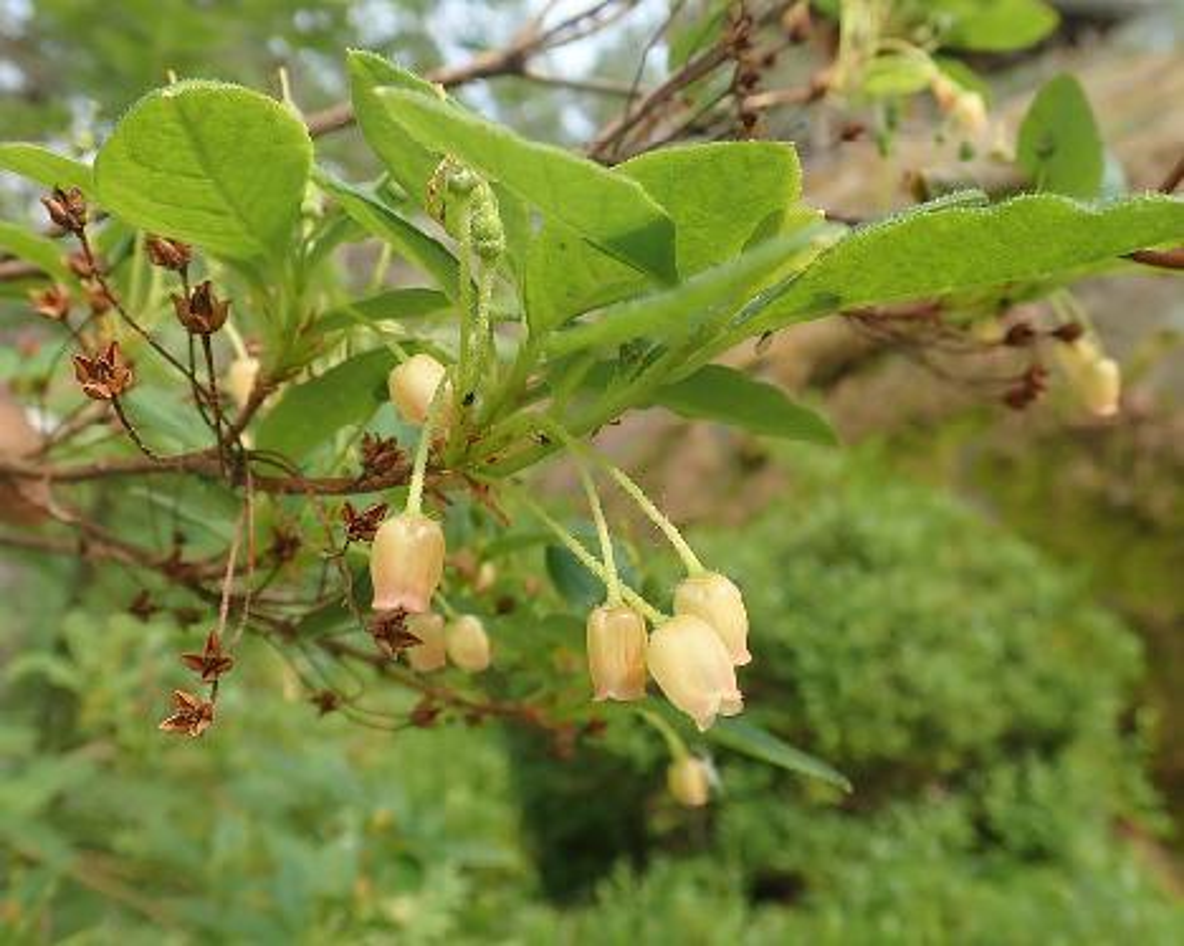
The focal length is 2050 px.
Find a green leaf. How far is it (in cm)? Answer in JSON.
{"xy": [547, 180], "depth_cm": 13.6}
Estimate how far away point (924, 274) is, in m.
0.14
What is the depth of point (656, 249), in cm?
14.3
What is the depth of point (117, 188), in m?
0.15
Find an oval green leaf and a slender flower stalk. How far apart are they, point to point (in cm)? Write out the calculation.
Oval green leaf: pixel (208, 168), depth ≈ 15.3 cm
Slender flower stalk: pixel (590, 560), depth ≈ 15.8 cm
Gap in the image plane ≈ 4.1 cm
Depth gap = 15.8 - 15.3 = 0.5 cm
Straight-line distance = √(gap in the image plane² + depth gap²) = √(4.1² + 0.5²) = 4.1 cm
